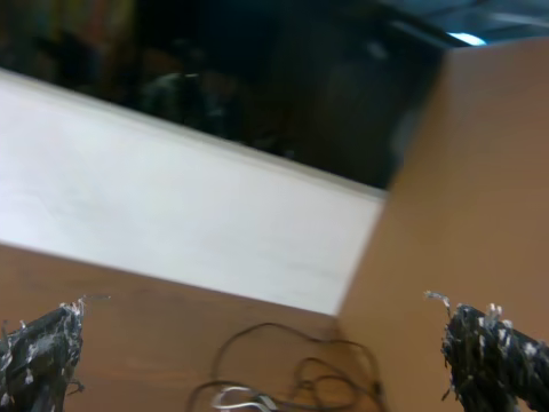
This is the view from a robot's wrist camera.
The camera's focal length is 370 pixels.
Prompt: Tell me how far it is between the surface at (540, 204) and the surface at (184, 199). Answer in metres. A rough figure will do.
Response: My estimate is 0.70 m.

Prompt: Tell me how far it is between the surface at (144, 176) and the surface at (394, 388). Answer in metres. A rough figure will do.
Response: My estimate is 0.72 m.

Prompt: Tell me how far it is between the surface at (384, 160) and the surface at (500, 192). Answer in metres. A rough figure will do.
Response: My estimate is 0.36 m.

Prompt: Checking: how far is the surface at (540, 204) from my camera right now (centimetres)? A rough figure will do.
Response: That's 61 cm.

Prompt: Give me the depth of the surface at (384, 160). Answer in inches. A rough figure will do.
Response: 40 in from the camera.

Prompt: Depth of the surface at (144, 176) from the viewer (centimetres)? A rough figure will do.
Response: About 85 cm.

